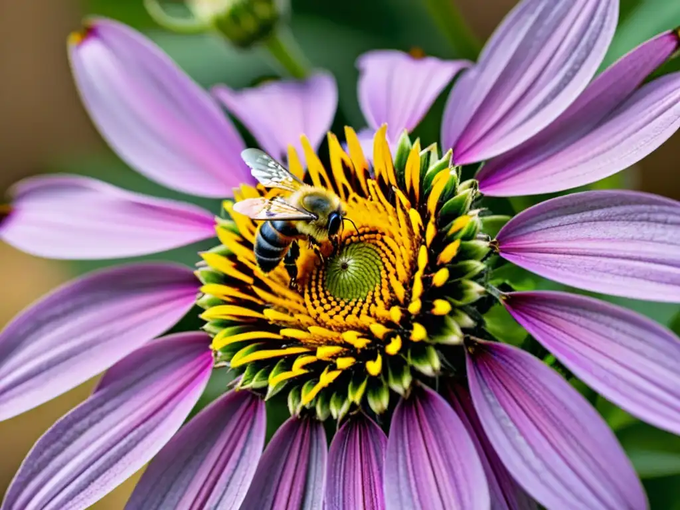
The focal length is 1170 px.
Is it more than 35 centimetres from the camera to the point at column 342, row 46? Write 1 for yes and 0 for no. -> 0
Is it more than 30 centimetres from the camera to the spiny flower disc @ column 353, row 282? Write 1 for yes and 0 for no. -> 0
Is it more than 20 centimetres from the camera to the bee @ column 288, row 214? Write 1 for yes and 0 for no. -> 0
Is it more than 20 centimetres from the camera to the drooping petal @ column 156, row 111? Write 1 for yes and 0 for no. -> 0
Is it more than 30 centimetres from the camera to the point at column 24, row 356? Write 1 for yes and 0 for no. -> 0
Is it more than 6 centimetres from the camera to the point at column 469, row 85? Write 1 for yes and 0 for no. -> 1
